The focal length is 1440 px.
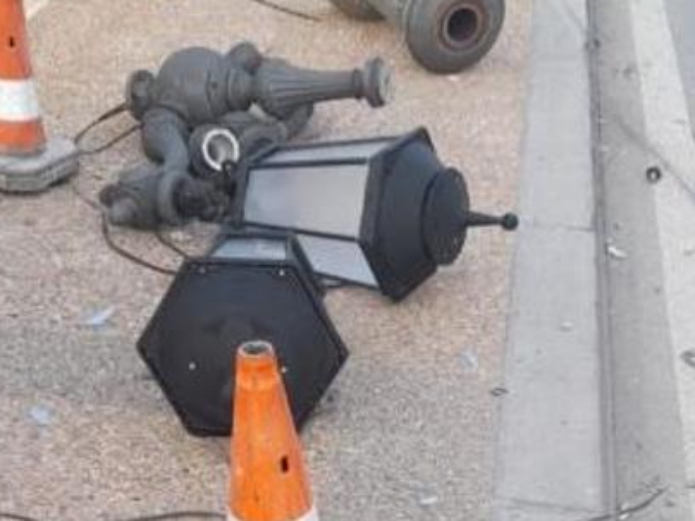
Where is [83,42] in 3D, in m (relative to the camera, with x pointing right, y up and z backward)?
(-1.13, 0.93, -6.14)

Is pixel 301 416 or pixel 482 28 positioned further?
pixel 482 28

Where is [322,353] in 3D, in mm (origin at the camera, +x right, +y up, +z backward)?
(-59, -219, -3409)

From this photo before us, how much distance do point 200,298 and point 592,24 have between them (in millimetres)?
4136

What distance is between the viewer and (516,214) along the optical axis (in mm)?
4698

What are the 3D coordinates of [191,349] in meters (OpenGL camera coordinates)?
(-0.36, -0.21, -3.34)

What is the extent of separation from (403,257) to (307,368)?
0.68 metres

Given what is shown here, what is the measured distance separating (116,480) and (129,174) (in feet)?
4.58

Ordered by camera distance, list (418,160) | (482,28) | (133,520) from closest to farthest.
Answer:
1. (133,520)
2. (418,160)
3. (482,28)

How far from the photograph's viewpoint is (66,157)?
4.74 meters

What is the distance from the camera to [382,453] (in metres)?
3.44

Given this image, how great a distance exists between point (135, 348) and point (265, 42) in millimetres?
2701

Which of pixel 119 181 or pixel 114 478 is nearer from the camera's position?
pixel 114 478

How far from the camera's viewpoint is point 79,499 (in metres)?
3.23

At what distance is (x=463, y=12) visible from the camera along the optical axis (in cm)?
581

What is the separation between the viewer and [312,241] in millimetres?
4066

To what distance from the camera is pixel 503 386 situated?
373cm

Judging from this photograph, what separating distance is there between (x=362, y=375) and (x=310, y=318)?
1.46 feet

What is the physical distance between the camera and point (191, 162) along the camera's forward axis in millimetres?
4589

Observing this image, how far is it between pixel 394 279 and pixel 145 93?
4.66 feet

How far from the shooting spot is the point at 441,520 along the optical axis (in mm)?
3211

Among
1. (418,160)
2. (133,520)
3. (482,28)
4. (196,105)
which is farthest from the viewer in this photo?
(482,28)

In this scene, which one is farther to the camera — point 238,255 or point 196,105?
point 196,105
